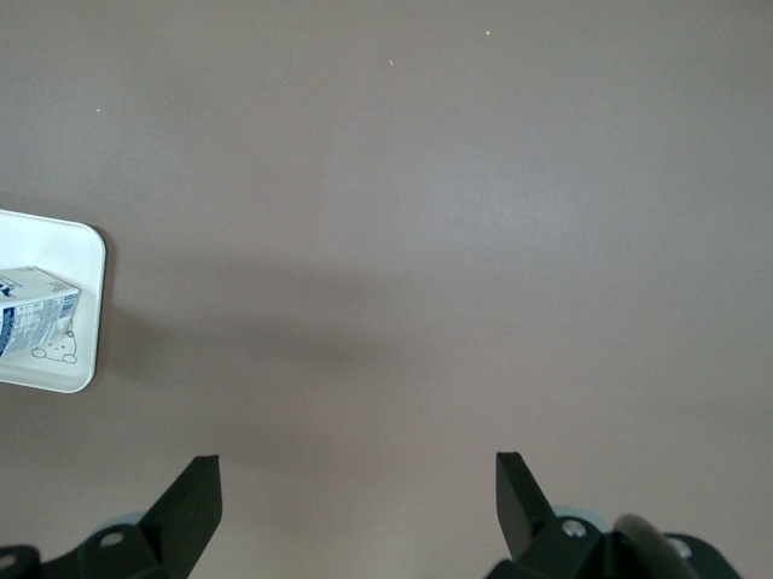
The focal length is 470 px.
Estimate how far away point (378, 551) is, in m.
0.61
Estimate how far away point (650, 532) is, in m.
0.11
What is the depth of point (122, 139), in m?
0.57
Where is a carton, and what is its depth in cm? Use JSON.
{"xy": [39, 302], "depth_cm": 52.3}
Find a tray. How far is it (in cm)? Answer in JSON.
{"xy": [65, 247], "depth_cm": 58.1}
